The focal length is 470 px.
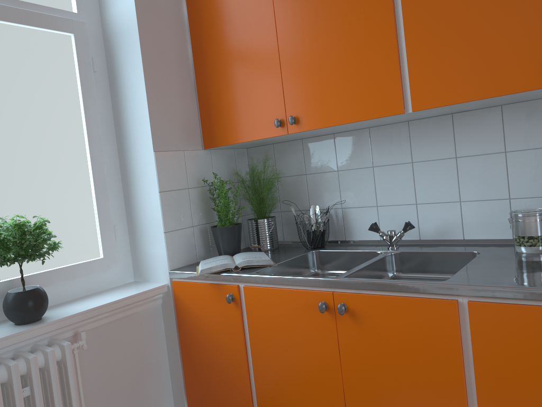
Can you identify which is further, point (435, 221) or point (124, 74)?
point (124, 74)

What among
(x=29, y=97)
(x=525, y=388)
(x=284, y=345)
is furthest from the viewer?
(x=29, y=97)

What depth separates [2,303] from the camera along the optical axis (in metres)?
1.73

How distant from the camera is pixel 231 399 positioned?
200 centimetres

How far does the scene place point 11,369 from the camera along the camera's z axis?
61.0 inches

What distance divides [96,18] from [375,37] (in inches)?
52.6

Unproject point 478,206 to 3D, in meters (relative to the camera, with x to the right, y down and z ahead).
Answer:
(0.92, 0.04, 1.94)

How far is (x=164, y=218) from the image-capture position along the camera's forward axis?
216cm

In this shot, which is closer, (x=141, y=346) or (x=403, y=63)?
(x=403, y=63)

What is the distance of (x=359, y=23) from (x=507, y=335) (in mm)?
1196

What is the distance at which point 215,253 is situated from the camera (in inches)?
94.6

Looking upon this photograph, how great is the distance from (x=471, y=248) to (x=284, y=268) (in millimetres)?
763

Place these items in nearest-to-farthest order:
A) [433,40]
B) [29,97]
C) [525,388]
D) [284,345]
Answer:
[525,388]
[433,40]
[284,345]
[29,97]

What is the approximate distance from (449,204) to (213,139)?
1.13 meters

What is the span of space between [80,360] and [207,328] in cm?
53

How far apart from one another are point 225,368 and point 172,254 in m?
0.56

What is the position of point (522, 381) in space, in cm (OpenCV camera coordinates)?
(73, 50, 129)

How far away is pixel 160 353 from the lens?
219 cm

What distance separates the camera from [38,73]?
200 centimetres

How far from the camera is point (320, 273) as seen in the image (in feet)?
7.30

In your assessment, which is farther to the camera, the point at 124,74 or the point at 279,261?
the point at 124,74

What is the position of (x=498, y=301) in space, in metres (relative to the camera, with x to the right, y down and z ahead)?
(0.68, 0.29, 1.32)

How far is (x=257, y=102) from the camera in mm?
2130
